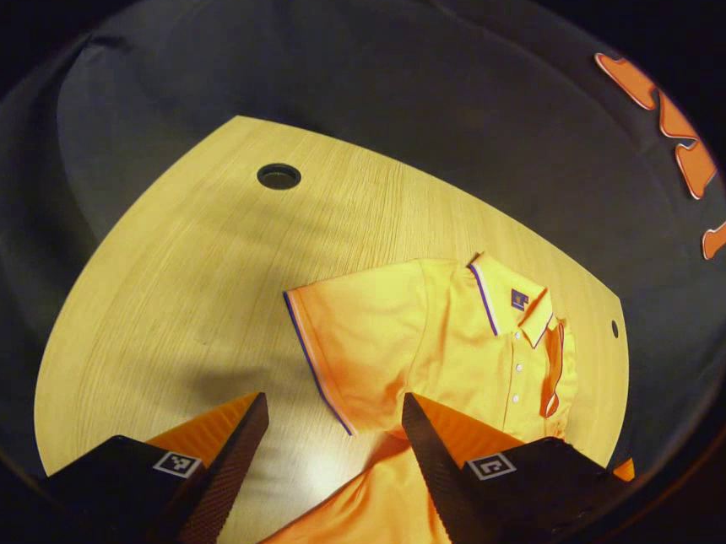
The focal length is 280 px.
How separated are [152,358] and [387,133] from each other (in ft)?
1.457

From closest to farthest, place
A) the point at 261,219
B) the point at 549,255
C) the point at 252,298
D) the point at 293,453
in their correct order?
the point at 293,453, the point at 252,298, the point at 261,219, the point at 549,255

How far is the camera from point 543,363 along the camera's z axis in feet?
1.007

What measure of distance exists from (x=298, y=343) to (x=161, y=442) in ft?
0.539

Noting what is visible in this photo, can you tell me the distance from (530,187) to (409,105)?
255 mm

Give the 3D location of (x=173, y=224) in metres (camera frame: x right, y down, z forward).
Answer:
(-0.204, -0.062, 0.238)

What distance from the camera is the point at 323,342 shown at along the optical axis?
0.771 feet

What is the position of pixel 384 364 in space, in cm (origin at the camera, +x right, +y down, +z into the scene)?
(2.2, 10.0, 24.3)

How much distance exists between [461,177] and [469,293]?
0.239m

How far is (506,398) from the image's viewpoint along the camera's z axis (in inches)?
10.36

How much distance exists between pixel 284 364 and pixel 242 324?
0.055 m

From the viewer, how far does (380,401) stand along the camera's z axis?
22.1 cm

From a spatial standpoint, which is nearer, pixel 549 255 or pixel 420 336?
pixel 420 336

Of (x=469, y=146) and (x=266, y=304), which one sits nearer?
(x=266, y=304)

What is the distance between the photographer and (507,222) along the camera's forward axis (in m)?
0.445

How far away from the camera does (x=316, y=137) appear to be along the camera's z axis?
1.274 feet

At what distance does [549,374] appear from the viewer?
0.980 feet

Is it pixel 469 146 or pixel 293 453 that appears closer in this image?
pixel 293 453

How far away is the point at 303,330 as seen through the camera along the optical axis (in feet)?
0.767

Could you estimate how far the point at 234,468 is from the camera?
73 mm

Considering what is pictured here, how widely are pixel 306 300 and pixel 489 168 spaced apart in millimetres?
367

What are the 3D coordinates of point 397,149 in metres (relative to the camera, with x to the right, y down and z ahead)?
(0.059, -0.224, 0.395)

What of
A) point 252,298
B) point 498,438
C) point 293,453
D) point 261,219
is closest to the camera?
point 498,438
